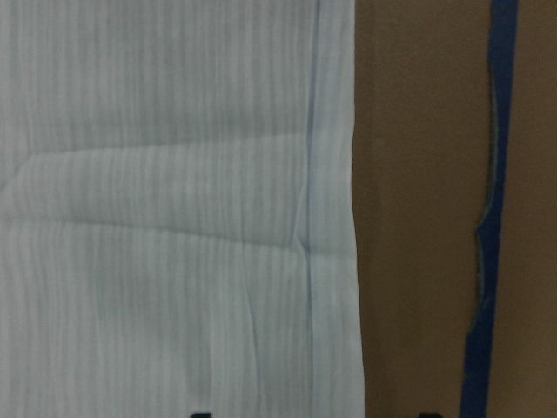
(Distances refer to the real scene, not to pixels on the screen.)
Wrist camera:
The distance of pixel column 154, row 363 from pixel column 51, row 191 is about 79 mm.
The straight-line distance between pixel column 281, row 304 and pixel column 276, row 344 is 16 mm.
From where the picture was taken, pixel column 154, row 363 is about 159 mm away.
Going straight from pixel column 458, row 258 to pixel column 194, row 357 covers 108 mm.
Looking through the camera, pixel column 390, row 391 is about 154 mm away.
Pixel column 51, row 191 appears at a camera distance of 158 mm.
